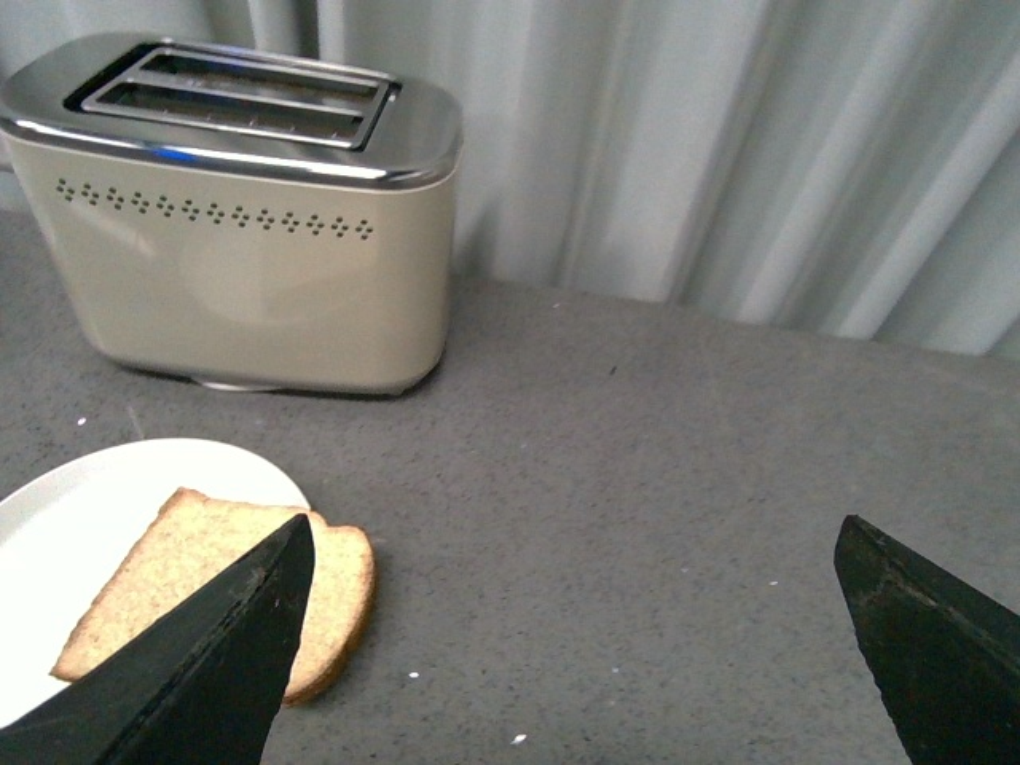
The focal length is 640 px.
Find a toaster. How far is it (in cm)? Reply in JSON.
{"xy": [243, 207], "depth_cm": 34.2}
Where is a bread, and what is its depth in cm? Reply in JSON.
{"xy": [196, 534], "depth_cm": 34.5}
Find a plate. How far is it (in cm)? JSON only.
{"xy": [72, 525], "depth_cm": 36.0}
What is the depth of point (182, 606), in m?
0.08
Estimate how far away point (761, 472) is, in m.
0.47
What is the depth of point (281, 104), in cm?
37.4
